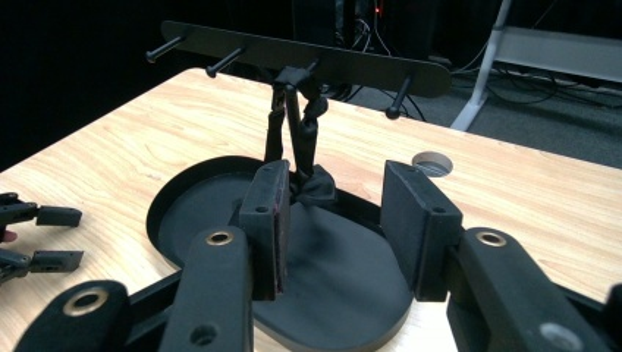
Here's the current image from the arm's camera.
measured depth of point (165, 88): 62.9cm
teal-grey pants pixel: not in this picture
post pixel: (297, 125)
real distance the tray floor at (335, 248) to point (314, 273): 3.4cm
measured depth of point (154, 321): 6.1cm
